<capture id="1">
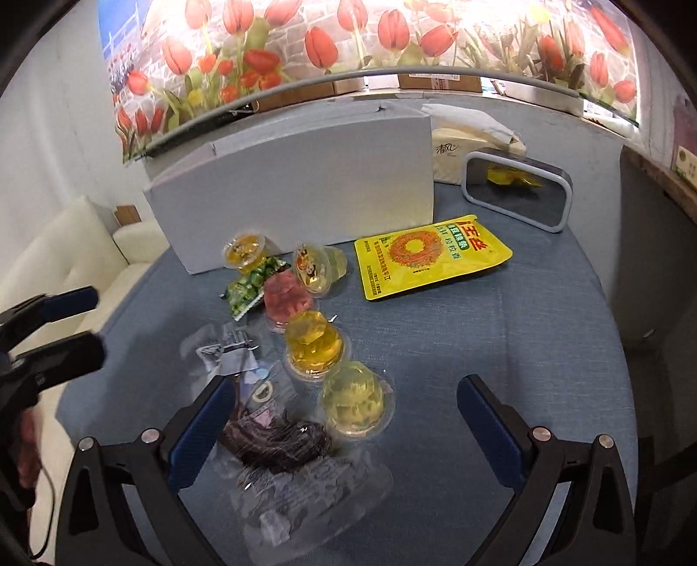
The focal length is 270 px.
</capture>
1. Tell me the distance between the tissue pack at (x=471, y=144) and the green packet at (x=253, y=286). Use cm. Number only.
31.2
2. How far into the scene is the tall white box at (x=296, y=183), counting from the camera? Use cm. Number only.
21.8
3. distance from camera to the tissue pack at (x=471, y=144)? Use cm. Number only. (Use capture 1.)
27.5
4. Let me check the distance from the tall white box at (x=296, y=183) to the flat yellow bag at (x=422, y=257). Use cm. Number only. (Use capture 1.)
12.6
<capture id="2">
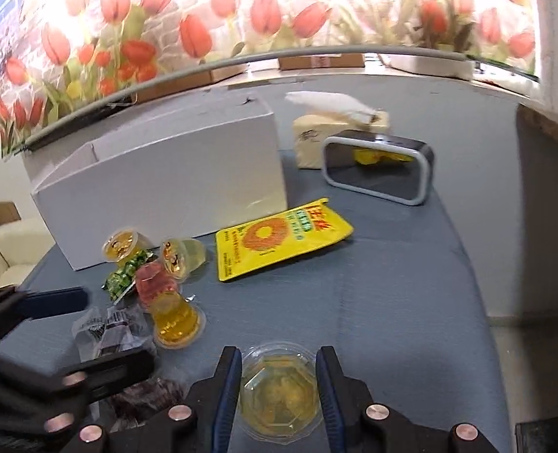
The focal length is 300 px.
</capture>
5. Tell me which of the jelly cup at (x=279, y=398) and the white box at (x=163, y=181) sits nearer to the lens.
jelly cup
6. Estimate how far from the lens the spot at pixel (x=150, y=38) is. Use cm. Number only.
49.7
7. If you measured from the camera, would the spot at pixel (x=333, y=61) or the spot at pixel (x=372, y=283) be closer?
spot at pixel (x=372, y=283)
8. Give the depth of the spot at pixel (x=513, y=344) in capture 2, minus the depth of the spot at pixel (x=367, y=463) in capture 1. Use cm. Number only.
58.2
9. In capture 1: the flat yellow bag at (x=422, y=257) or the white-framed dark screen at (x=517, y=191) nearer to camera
flat yellow bag
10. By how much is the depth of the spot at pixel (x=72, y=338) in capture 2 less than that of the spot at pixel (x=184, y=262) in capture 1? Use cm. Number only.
4.4
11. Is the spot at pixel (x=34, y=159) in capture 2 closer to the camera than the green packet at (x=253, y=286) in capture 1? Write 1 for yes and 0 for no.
0
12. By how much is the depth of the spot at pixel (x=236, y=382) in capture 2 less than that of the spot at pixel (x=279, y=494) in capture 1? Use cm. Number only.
2.0
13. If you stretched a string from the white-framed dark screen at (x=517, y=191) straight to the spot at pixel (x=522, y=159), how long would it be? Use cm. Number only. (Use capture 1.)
4.8
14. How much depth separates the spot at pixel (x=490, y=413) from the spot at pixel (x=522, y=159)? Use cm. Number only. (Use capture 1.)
14.9
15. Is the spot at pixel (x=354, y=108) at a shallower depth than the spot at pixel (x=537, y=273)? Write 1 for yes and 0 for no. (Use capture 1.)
0
